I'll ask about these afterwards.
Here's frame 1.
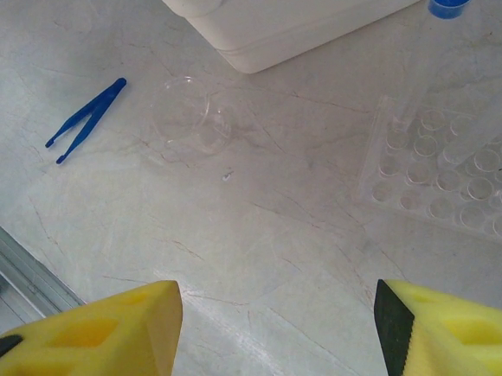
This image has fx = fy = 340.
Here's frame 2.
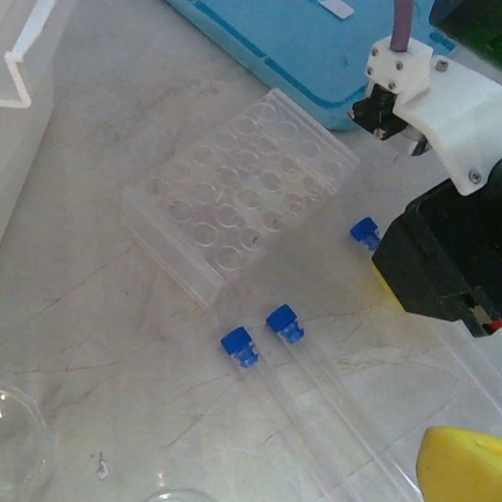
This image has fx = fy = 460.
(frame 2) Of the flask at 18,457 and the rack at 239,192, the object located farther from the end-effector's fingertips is the rack.
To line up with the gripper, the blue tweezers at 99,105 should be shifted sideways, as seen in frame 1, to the right.
